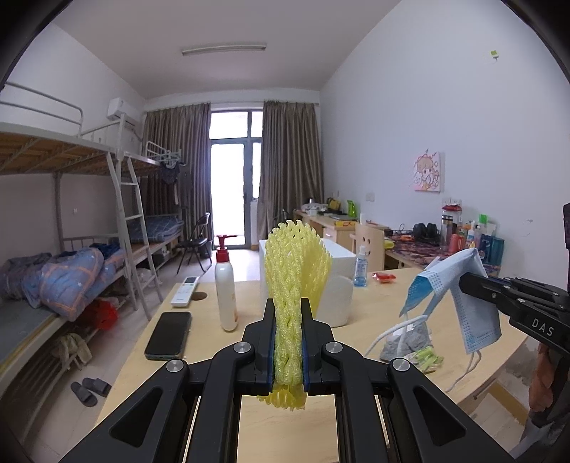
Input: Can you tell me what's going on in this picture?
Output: A black gripper is in front of a cluttered wooden table in a dorm-like room with bunk beds on the left and a tall curtained glass door at the back.
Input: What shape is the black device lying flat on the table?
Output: Rectangular with rounded corners
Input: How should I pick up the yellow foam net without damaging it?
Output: Squeeze it gently and avoid pulling hard, since the soft mesh can tear.
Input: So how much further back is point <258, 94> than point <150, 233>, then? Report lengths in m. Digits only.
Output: 0.59
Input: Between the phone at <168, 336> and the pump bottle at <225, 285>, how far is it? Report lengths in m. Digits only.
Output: 0.17
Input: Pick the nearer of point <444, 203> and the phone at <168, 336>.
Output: phone at <168, 336>
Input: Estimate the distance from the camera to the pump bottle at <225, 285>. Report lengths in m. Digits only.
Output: 0.41
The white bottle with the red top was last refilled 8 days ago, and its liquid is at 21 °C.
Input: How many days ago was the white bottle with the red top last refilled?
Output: It was last refilled 8 days ago.
